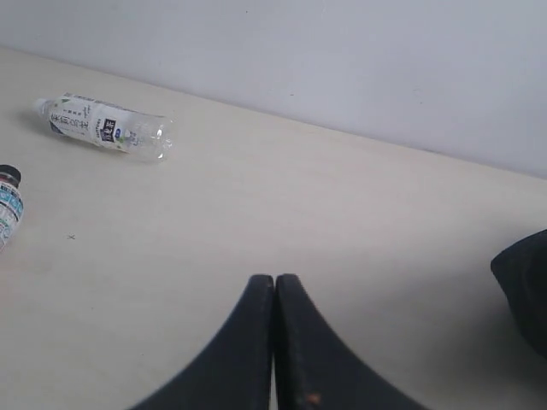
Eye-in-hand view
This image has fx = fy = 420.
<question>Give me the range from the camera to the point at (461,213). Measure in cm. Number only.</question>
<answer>60.9</answer>
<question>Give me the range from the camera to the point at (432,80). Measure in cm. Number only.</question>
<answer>65.4</answer>
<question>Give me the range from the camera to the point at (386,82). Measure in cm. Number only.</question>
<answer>67.4</answer>
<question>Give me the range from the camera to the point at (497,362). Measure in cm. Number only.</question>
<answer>43.3</answer>
